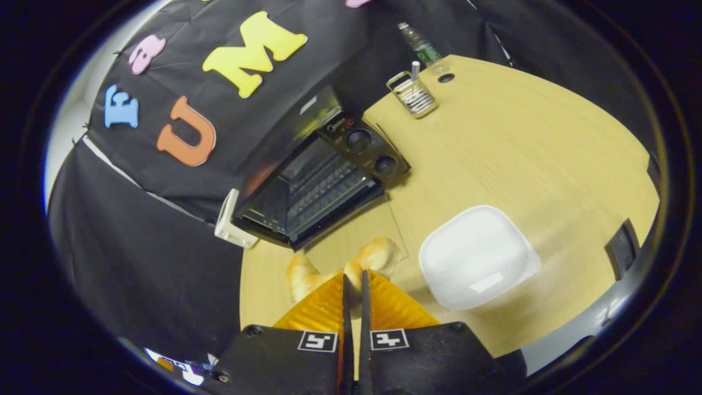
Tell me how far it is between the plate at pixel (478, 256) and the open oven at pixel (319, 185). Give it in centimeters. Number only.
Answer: 38.3
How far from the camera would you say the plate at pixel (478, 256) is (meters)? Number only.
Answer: 0.228
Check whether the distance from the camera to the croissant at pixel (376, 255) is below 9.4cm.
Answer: Nope
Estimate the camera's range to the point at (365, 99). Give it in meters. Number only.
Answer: 0.730
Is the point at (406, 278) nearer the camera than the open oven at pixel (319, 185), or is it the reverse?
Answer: point at (406, 278)
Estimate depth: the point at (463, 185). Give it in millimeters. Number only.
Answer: 300
